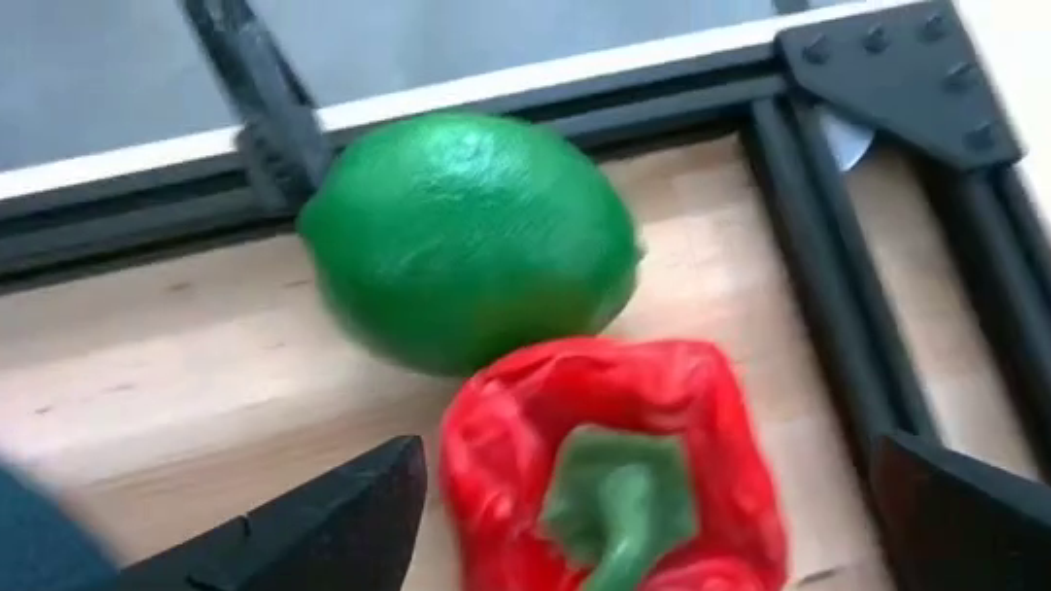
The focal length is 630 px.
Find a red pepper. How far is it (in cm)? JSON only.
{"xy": [614, 496], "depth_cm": 12.1}
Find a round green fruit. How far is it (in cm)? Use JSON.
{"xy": [465, 238], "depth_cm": 14.4}
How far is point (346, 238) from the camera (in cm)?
14.6
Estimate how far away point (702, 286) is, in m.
0.208
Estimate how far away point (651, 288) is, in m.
0.207
